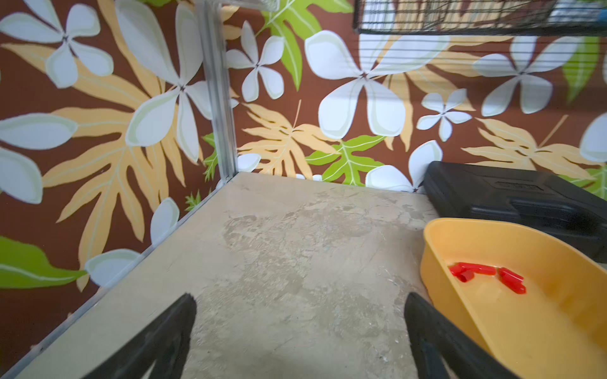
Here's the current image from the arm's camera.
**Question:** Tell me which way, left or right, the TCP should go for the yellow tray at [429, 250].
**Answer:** right

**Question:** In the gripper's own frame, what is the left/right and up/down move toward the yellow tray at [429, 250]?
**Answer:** It's 0.142 m right and 0.079 m down in the gripper's frame.

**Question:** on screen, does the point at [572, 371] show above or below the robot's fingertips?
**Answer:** In the picture, the point at [572, 371] is below the robot's fingertips.

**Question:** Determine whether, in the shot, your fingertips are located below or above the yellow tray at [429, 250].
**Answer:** The fingertips appear below the yellow tray at [429, 250] in the shot.

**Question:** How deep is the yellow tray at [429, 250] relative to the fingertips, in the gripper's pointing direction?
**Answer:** 0.118 m more.

